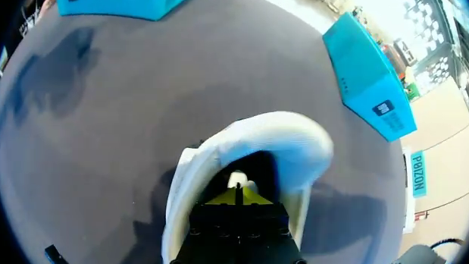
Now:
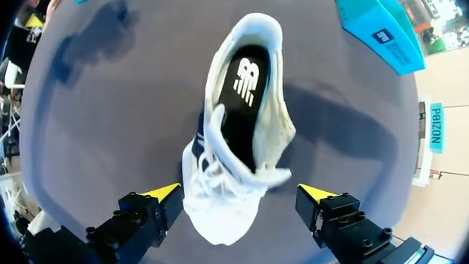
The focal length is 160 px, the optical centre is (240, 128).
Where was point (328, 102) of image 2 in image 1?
[328, 205]
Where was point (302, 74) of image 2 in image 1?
hidden
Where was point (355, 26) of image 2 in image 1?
[357, 100]
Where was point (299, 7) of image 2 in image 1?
[300, 79]
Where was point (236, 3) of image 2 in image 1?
[224, 65]
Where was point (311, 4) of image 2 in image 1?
[312, 75]
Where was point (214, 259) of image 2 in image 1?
out of view
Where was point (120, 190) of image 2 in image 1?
out of view
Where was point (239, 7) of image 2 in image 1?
[228, 72]
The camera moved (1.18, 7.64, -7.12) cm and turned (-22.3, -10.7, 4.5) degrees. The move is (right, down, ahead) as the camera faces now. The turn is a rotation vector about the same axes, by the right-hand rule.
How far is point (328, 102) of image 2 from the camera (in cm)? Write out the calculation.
Match in image 1: (328, 205)
Lens distortion: too large to triangulate
Depth ≈ 26.8 cm
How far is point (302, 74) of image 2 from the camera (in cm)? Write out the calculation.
Match in image 1: hidden, so can't triangulate
Depth ≈ 25.7 cm
